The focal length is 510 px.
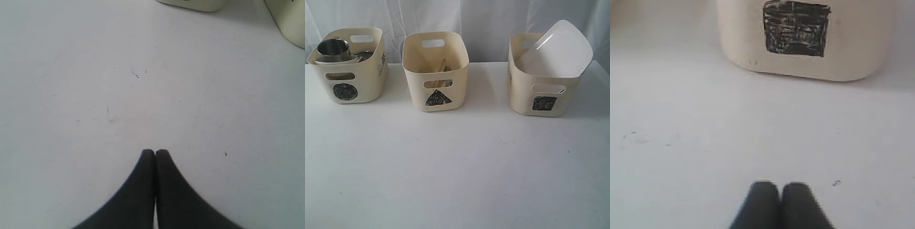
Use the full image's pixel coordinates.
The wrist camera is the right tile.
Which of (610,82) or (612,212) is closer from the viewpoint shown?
(612,212)

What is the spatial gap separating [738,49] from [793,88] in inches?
2.51

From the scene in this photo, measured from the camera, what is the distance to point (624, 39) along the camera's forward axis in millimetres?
549

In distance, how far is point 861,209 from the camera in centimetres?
35.6

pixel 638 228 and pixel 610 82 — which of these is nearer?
pixel 638 228

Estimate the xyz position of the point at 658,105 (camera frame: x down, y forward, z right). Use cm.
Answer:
(-0.8, 45.3, -9.1)

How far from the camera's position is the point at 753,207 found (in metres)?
0.106

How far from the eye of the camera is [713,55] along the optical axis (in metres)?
0.521

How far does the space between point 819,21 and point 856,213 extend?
163 millimetres

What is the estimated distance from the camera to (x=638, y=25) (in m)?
0.575

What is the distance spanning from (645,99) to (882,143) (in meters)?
0.209

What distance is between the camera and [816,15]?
1.377ft

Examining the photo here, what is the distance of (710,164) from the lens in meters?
0.392

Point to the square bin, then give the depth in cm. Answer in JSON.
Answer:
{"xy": [807, 8], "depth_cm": 41.8}

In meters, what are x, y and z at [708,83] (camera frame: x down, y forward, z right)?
(-0.029, 0.480, -0.051)

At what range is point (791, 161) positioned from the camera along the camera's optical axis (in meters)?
0.394
